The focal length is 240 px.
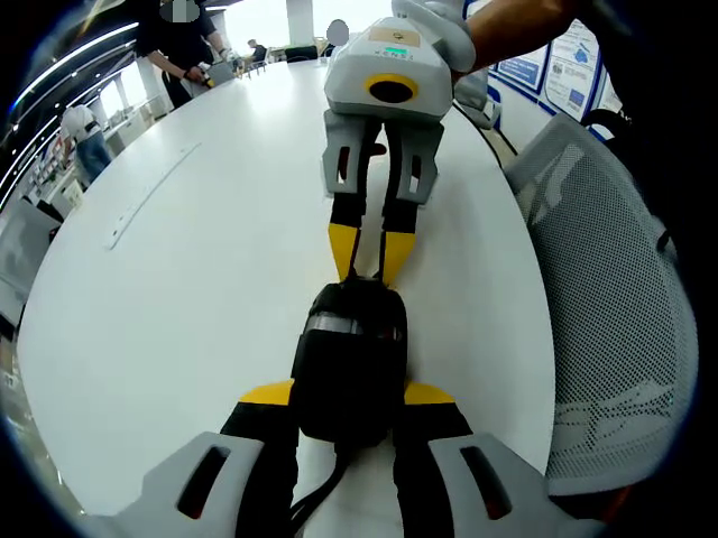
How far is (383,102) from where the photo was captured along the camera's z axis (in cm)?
11.1

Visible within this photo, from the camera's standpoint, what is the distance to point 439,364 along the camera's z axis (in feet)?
0.530

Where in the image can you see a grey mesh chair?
(606,270)

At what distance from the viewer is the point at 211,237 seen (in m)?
0.225

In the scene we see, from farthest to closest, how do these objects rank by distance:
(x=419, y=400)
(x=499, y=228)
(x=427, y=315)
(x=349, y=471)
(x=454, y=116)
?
(x=454, y=116) → (x=499, y=228) → (x=427, y=315) → (x=349, y=471) → (x=419, y=400)

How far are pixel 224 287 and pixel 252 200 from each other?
0.117m

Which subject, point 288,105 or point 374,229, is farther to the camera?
point 288,105

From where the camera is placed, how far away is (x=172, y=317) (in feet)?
0.570

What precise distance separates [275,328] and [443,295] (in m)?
0.141

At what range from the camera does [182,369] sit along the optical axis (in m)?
0.150

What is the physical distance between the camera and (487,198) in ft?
0.866

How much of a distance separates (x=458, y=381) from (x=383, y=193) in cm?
20.7

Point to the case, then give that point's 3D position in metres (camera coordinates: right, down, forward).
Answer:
[350, 359], at (-0.001, 0.031, 0.080)

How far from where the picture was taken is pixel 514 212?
254 millimetres

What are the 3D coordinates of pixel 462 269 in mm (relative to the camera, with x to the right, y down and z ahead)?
(102, -3, 206)

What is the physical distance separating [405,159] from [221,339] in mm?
197

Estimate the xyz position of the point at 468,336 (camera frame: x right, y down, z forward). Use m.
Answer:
(0.093, 0.052, 0.172)

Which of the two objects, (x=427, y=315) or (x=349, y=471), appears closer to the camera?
(x=349, y=471)

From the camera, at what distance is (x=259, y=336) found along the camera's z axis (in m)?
0.170
